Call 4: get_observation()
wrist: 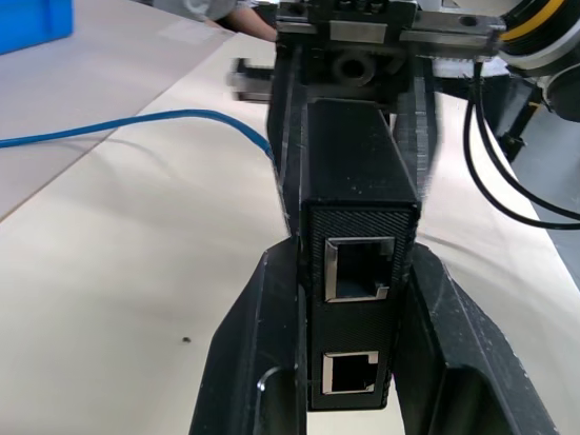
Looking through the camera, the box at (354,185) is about 7 centimeters away.
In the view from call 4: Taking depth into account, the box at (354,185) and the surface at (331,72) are 7 centimeters apart.
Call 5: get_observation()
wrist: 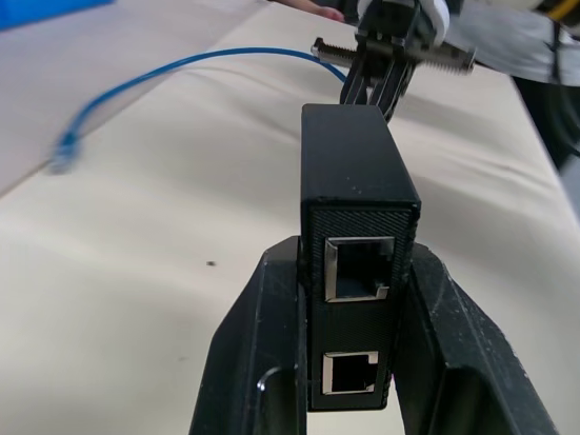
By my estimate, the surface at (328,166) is 8 centimeters from the camera.
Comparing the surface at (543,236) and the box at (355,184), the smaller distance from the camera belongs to the box at (355,184).
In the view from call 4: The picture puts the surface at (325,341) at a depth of 8 centimeters.
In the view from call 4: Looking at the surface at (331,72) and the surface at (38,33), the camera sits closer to the surface at (331,72).
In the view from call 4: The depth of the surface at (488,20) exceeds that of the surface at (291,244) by 3 centimeters.
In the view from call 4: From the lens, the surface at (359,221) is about 7 centimeters away.
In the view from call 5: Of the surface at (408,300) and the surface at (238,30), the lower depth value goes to the surface at (408,300).
